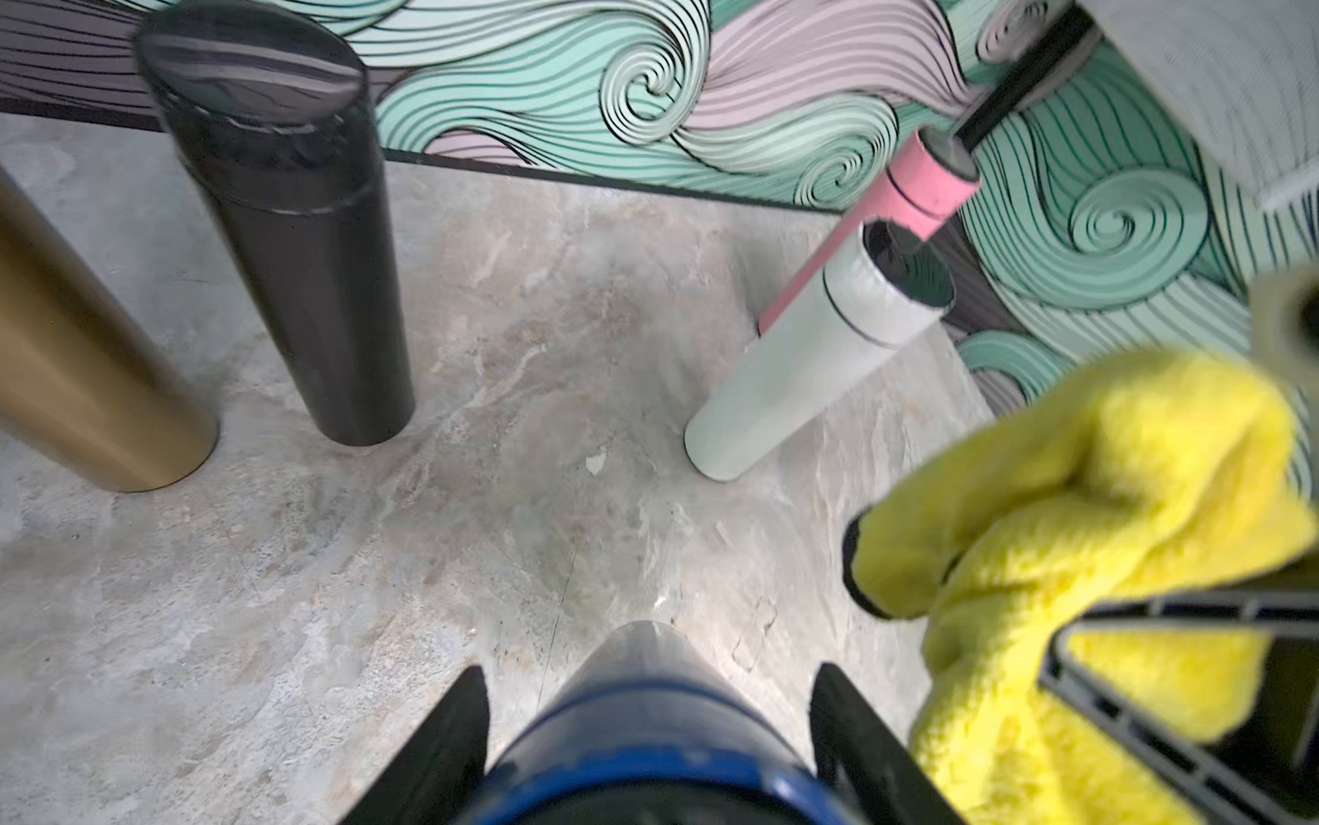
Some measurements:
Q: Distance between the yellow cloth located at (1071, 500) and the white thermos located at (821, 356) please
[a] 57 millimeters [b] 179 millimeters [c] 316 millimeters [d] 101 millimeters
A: [b]
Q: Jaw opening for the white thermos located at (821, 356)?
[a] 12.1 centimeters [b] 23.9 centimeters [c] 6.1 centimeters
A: [c]
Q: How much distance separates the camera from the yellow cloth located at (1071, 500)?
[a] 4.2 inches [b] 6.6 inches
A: [a]
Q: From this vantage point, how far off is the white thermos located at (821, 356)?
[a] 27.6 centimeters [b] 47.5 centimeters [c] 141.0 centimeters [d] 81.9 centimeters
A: [a]
